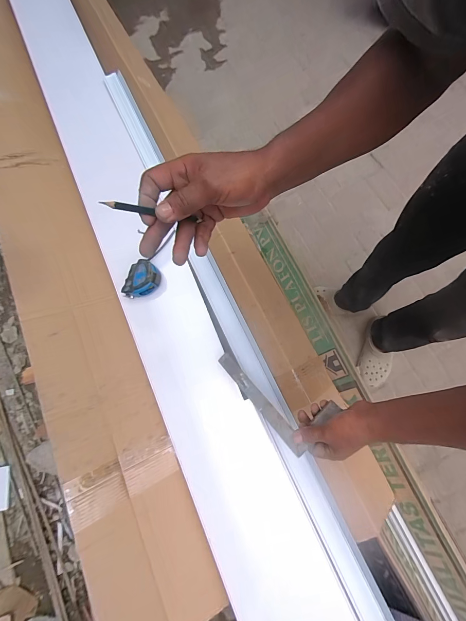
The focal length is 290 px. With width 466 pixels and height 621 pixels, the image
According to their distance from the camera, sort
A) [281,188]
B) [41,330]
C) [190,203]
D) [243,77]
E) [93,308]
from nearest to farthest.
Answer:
1. [190,203]
2. [281,188]
3. [41,330]
4. [93,308]
5. [243,77]

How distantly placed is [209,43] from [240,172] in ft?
6.35

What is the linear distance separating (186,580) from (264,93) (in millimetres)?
1996

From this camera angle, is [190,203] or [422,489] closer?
[190,203]

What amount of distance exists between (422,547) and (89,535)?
0.71m

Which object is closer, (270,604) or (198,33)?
(270,604)

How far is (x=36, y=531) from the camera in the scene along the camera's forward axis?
3.754 ft

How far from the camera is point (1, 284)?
1.44 metres

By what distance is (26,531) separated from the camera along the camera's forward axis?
1.14 m

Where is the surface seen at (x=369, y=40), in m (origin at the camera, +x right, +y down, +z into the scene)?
(0.788, -1.559, 1.549)

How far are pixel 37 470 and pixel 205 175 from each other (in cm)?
139.4

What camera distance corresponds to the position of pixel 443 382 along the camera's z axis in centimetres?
114.3

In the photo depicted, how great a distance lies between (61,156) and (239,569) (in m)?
1.34

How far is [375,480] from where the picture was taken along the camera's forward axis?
0.70 m

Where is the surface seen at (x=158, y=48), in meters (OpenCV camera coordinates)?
(-0.427, -1.528, 1.618)

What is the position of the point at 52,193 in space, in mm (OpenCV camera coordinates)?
(-554, -367, 899)

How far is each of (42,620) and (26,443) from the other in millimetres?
573

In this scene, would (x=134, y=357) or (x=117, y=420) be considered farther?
(x=134, y=357)

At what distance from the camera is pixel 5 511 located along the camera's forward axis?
1.15 m

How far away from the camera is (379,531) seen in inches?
23.91

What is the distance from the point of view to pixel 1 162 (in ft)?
2.79

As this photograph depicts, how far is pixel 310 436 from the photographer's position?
486 millimetres

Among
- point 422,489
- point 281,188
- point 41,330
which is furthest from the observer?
point 41,330
